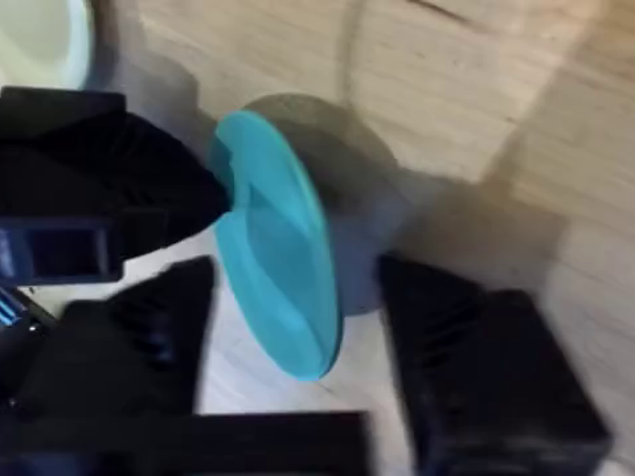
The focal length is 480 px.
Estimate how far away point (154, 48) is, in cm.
22.2
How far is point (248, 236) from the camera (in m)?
0.234
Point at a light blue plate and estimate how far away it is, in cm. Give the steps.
Location: (270, 230)
Edge pixels: (250, 112), (297, 377)
Span in pixels = sqrt((297 - 250)^2 + (377 - 112)^2) = 269 px
Actual span ≈ 11.0 cm
Distance from the camera = focal length * actual span / span in pixels = 480 * 11.0 / 269 = 19.6 cm
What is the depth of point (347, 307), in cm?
23.7
